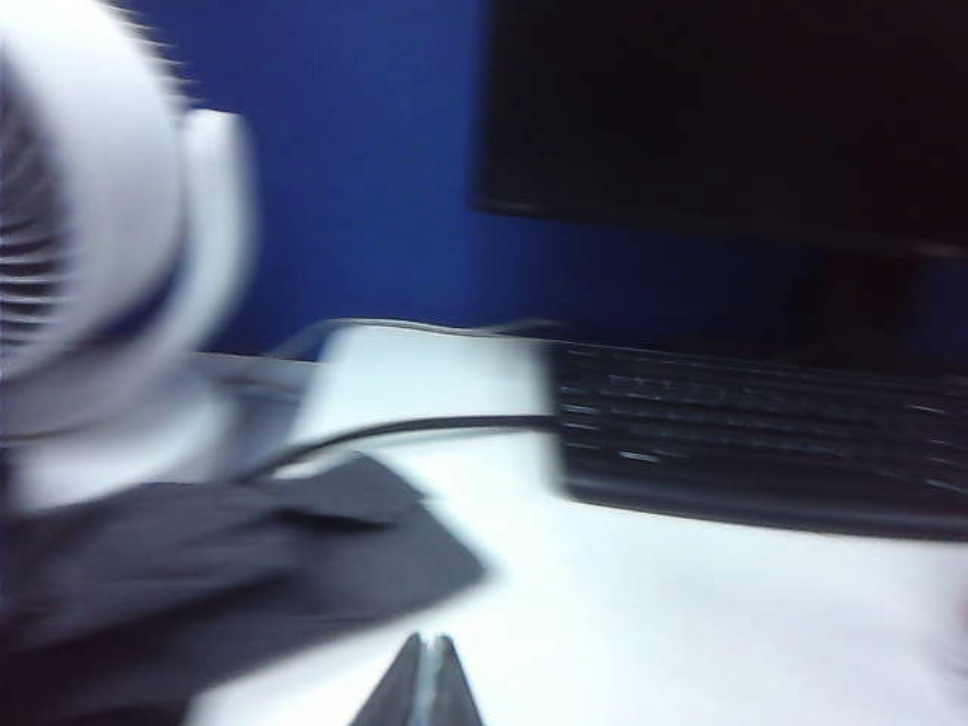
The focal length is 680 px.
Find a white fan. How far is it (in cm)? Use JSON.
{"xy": [126, 182], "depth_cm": 30.9}
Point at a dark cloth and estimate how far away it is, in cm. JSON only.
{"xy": [153, 590], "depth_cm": 24.2}
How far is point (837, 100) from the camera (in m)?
0.402
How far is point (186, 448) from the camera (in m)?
0.396
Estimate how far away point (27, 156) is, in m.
0.281
